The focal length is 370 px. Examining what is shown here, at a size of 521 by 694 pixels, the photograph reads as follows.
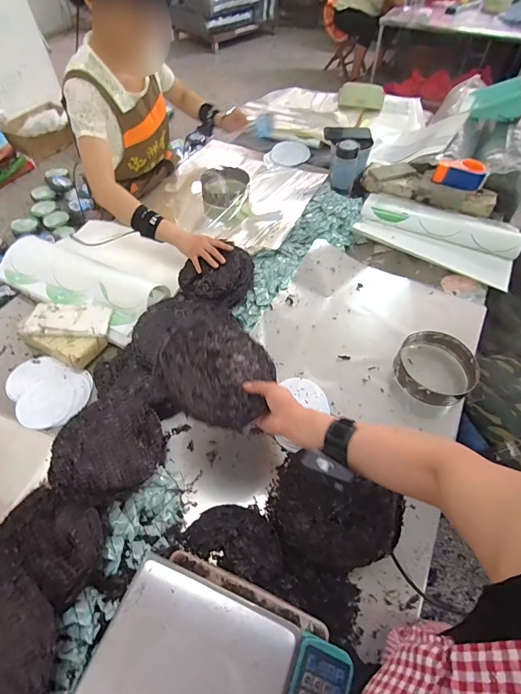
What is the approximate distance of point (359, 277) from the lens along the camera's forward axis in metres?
1.078

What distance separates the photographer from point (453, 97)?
1539 mm

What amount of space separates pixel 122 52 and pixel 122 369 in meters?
0.890

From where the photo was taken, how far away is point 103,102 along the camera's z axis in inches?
39.73

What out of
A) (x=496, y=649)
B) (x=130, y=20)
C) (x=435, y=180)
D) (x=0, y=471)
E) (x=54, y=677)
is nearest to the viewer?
(x=496, y=649)

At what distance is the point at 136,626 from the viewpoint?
465 mm

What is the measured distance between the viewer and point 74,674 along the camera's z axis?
518 mm

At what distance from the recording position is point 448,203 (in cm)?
125.2

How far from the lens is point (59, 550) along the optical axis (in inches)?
23.20

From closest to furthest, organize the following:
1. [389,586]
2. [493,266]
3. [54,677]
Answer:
1. [54,677]
2. [389,586]
3. [493,266]

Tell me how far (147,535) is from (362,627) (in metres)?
0.390

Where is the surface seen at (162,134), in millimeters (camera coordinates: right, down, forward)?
(-326, -708, 1229)

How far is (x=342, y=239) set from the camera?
1.149m

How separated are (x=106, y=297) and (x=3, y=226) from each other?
1.805 metres

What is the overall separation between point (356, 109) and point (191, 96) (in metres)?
0.733

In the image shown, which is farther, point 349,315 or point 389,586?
point 349,315

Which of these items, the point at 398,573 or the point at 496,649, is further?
the point at 398,573

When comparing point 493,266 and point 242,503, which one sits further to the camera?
point 493,266

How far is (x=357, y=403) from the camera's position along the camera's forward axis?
0.830 metres

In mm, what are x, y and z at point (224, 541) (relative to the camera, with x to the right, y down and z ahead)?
(-64, 345, 653)

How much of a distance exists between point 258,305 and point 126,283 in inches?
13.42

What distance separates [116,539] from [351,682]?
0.415 m

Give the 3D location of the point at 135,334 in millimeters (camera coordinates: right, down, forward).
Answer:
(-294, -30, 865)
